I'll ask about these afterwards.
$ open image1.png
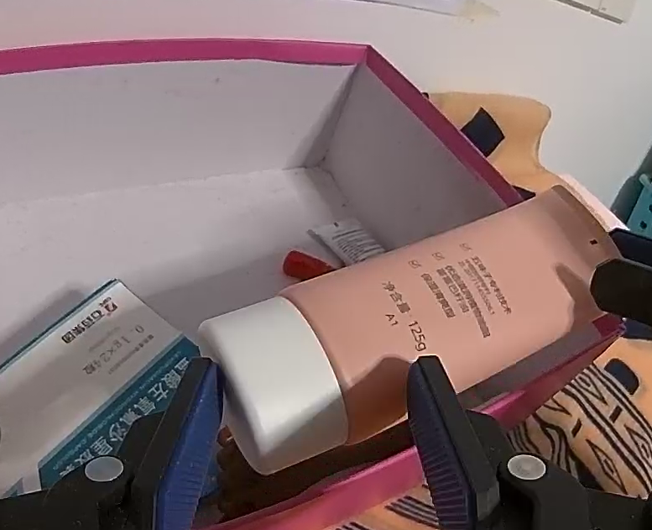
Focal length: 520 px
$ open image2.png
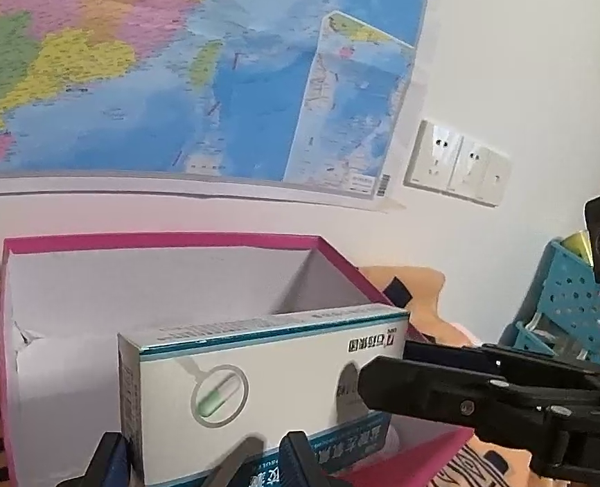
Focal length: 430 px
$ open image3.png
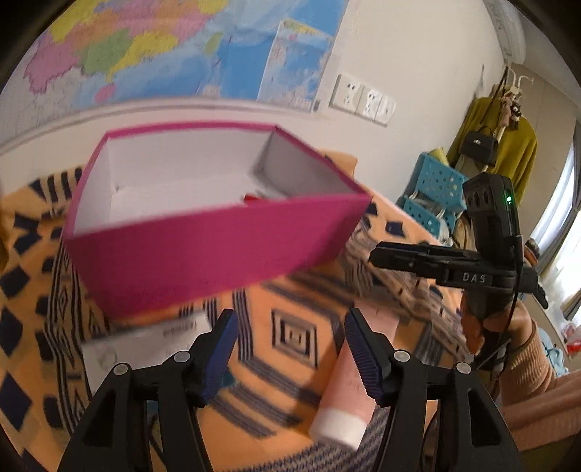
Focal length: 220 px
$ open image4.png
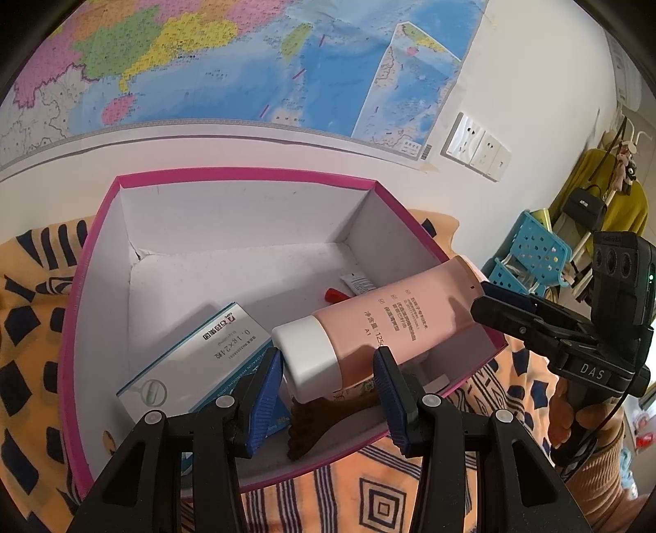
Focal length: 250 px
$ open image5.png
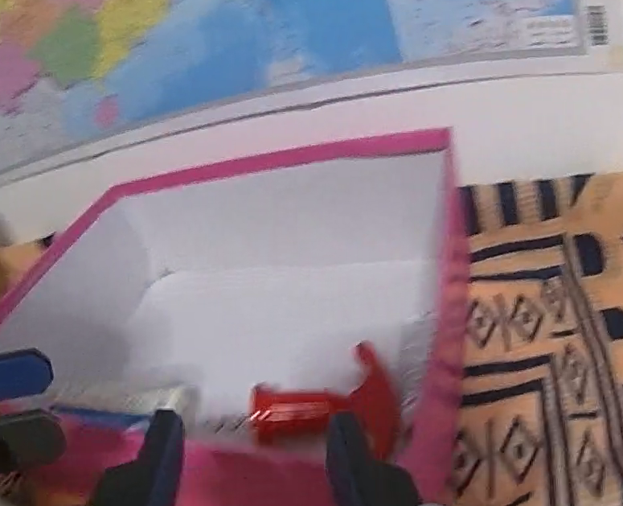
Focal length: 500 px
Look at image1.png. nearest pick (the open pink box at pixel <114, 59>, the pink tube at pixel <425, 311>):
the pink tube
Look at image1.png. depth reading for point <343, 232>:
0.337 meters
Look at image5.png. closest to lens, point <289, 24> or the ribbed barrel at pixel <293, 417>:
the ribbed barrel at pixel <293, 417>
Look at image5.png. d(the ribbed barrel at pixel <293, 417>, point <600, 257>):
0.245 meters
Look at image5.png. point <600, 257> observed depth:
0.319 meters
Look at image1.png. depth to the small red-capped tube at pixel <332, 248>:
0.329 meters
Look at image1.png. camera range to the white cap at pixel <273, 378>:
0.114 meters
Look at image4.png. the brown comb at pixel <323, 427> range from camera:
0.172 meters
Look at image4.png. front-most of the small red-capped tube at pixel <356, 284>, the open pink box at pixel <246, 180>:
the open pink box
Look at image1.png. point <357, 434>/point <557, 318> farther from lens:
point <557, 318>
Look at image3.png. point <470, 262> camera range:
0.146 meters
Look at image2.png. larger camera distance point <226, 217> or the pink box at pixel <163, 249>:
point <226, 217>
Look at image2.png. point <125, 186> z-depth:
0.346 meters
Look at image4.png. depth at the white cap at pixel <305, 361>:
0.112 meters
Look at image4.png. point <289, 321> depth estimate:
0.246 meters
